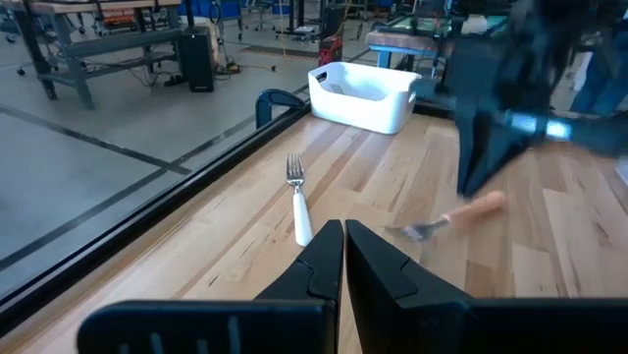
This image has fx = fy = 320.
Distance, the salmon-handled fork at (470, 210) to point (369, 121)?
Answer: In the real scene, the salmon-handled fork at (470, 210) and point (369, 121) are separated by 253 millimetres, point to point.
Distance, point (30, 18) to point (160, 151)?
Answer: In the real scene, point (30, 18) and point (160, 151) are separated by 2078 millimetres, point to point.
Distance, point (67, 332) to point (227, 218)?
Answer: In the real scene, point (67, 332) and point (227, 218) are separated by 170 millimetres, point to point.
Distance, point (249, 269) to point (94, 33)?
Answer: In the real scene, point (249, 269) and point (94, 33) are separated by 4246 millimetres, point to point.
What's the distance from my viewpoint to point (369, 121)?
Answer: The distance between the camera and point (369, 121) comes out to 578 millimetres.
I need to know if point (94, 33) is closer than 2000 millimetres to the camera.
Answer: no
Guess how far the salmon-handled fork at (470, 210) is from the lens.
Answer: The salmon-handled fork at (470, 210) lies at roughly 394 millimetres from the camera.
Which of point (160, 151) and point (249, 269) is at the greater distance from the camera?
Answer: Out of point (160, 151) and point (249, 269), the one further from the camera is point (160, 151).
